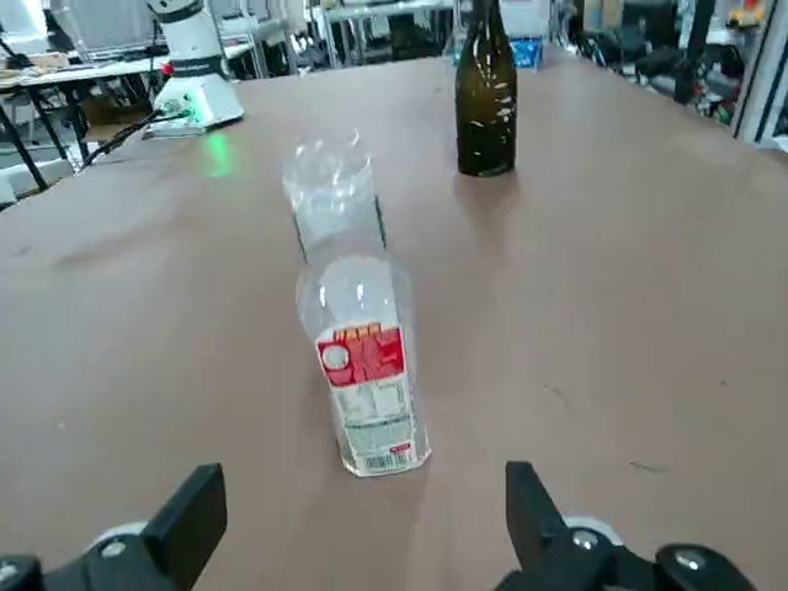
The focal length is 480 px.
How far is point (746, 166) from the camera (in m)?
0.621
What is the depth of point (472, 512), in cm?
26.9
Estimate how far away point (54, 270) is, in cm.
58.7
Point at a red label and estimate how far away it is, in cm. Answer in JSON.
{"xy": [362, 353], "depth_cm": 23.4}
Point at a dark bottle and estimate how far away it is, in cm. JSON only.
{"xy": [485, 97], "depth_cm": 62.9}
